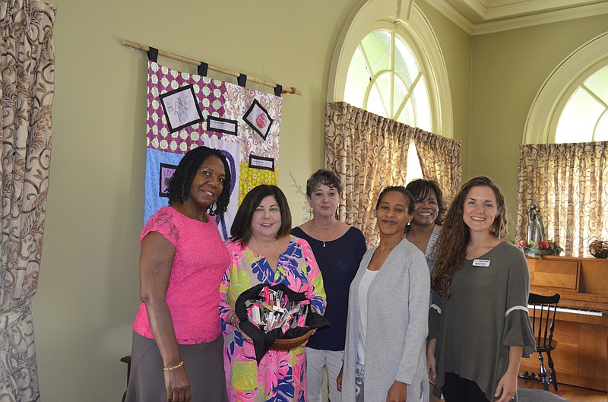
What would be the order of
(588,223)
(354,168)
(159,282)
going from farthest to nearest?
(588,223) > (354,168) > (159,282)

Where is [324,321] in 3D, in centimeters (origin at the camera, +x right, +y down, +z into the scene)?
(8, 46, 212)

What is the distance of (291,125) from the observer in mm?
3936

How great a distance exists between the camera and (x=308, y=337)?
2.12m

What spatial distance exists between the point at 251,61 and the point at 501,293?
2.22 m

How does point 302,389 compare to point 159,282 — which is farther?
point 302,389

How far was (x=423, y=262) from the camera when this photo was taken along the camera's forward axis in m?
2.20

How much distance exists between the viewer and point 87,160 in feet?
8.54

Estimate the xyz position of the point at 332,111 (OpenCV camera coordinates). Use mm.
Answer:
(217, -683, 4199)

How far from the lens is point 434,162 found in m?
5.66

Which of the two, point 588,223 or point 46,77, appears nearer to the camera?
point 46,77

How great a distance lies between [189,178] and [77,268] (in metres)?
0.91

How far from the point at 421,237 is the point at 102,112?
5.68 ft

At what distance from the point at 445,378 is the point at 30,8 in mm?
2293

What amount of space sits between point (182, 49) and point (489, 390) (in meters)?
2.31

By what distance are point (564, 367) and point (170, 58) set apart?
4398 millimetres

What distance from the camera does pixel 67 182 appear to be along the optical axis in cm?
252

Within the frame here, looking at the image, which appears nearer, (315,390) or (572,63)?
(315,390)

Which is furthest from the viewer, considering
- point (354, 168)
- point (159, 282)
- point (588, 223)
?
point (588, 223)

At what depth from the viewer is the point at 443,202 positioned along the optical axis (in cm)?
306

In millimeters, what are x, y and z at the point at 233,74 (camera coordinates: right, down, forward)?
(-426, -765, 3344)

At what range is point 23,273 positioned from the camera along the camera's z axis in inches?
87.4

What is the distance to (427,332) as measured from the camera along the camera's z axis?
84.8 inches
